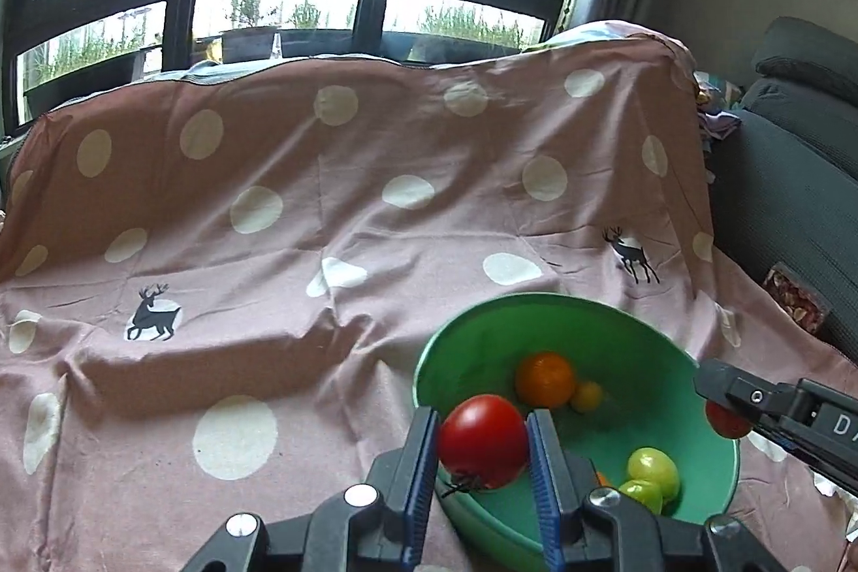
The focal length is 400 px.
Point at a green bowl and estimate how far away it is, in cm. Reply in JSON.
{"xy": [487, 312], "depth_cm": 27.7}
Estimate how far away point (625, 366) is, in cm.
30.4
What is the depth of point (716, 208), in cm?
63.5
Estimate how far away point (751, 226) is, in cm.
58.8
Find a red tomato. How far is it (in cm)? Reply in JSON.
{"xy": [482, 441], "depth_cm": 11.0}
